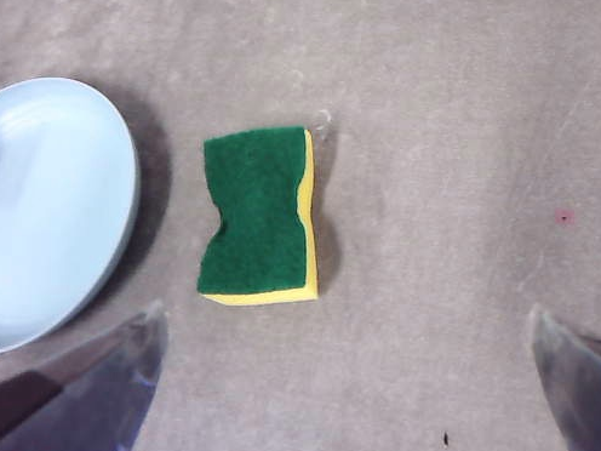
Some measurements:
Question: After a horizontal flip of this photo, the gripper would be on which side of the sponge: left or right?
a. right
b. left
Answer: b

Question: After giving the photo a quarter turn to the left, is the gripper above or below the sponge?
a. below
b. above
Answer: b

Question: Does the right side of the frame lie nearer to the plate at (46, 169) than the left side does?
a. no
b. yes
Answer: a

